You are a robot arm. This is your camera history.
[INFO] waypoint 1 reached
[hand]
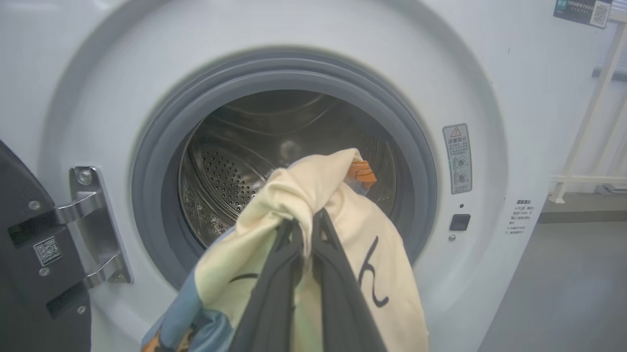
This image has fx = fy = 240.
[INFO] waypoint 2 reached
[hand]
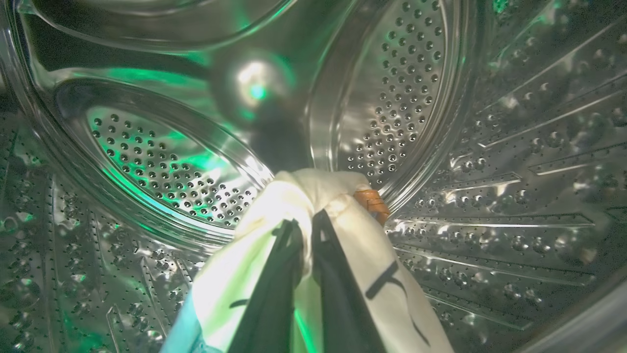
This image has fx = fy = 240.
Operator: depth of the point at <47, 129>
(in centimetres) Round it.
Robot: 23
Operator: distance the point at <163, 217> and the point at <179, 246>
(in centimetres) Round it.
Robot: 4
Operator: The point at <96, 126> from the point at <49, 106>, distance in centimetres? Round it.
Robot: 4
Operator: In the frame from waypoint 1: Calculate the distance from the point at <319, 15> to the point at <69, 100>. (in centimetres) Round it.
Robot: 22
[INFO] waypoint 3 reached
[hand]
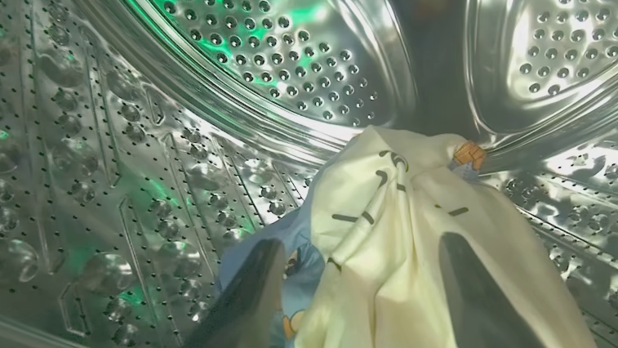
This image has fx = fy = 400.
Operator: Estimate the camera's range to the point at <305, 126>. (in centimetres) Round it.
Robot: 36
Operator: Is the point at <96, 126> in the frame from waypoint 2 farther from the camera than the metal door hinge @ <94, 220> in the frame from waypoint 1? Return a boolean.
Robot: true
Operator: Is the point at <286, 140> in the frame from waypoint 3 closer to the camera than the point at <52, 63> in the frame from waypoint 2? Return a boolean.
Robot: false
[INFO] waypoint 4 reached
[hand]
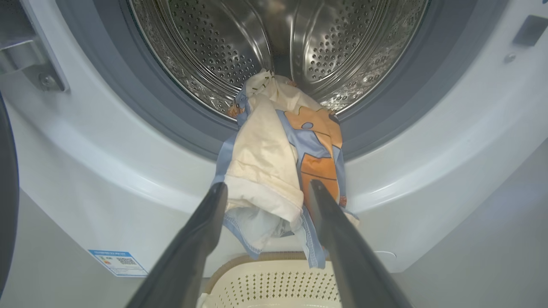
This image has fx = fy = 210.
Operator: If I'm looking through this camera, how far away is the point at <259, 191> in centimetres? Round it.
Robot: 19
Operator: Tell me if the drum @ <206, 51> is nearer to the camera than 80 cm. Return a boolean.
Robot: true
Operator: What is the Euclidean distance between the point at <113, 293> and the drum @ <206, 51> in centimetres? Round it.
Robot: 53
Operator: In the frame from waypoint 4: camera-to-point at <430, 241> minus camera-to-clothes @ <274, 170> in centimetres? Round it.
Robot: 12
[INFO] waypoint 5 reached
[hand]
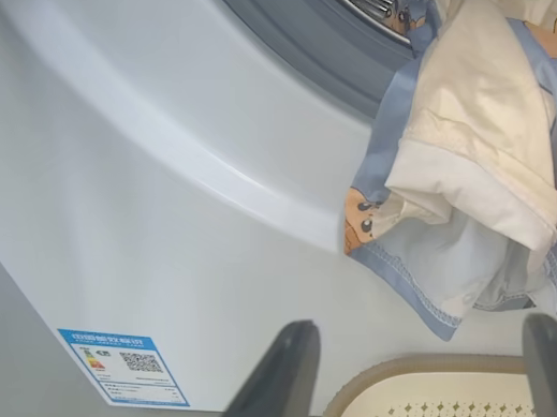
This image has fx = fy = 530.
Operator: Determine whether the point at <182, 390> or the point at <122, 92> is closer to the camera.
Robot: point at <122, 92>
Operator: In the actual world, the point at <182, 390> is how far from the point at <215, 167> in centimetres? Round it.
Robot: 23
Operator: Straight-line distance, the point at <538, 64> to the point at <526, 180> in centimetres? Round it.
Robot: 6
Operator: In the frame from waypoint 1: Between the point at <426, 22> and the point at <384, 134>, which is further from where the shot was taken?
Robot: point at <384, 134>
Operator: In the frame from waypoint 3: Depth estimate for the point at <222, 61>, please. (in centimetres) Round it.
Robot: 33
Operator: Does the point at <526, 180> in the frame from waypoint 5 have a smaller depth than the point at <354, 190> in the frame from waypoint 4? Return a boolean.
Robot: true
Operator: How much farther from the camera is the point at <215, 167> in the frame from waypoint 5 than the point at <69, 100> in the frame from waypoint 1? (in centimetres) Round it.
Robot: 11
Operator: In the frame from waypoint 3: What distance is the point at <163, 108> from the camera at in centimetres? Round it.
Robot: 32
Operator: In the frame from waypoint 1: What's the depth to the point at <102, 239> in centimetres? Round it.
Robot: 23
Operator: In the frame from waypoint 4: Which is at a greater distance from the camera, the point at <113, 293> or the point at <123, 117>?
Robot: point at <113, 293>
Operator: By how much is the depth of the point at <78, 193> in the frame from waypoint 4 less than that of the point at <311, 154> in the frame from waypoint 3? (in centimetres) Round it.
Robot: 13
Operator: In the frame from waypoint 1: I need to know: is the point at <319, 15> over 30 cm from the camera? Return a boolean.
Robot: false
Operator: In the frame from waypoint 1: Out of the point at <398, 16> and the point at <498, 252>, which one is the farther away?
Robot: point at <498, 252>
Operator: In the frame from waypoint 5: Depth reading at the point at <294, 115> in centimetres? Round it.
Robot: 27
